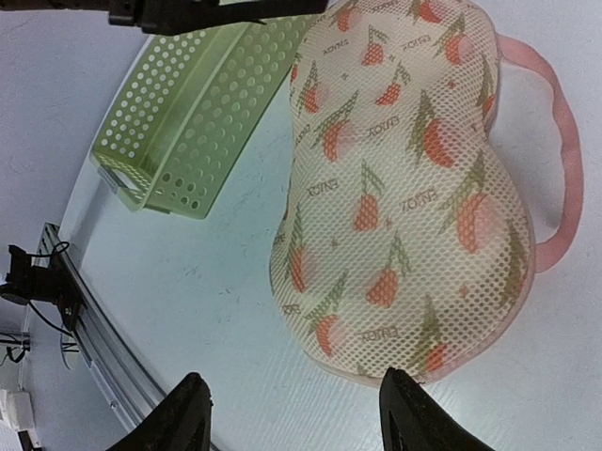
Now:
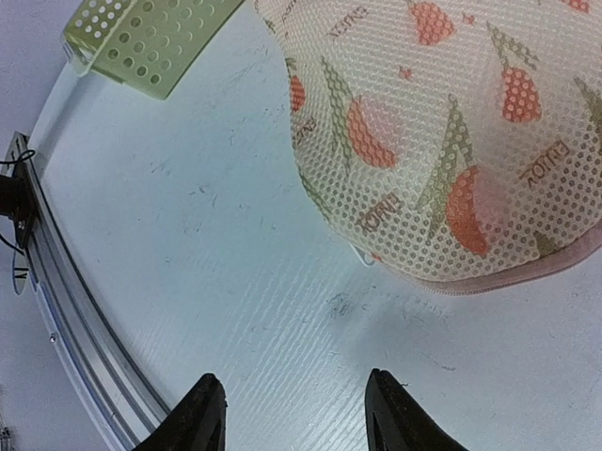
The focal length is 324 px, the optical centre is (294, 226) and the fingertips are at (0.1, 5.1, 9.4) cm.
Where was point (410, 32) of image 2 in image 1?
[351, 215]
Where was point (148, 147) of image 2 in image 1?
[180, 254]
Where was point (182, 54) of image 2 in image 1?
[214, 180]
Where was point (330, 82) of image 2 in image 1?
[295, 223]
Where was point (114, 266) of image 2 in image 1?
[163, 347]
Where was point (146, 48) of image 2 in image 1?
[185, 182]
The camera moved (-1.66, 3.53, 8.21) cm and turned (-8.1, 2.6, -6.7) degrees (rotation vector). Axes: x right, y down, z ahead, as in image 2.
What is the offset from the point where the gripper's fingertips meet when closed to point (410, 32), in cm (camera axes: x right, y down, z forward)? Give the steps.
In image 1: (351, 215)
Lens distortion: too large to triangulate
Depth ≈ 10.4 cm
Right of the camera ≈ 4.5 cm
Down from the camera ≈ -7.5 cm
Offset = (right, down, depth) - fingertips = (4.5, -7.5, 10.4) - (0.1, 5.1, 9.4) = (4.4, -12.6, 1.0) cm
Would closing now pinch that exact spot? no
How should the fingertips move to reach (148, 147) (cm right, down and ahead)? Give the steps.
In image 1: (180, 254)
Lens distortion: too large to triangulate
Depth ≈ 25.7 cm
Right of the camera ≈ -12.8 cm
Down from the camera ≈ -6.9 cm
Offset = (right, down, depth) - fingertips = (-12.8, -6.9, 25.7) - (0.1, 5.1, 9.4) = (-12.9, -12.0, 16.3) cm
Would closing now pinch that exact spot? no
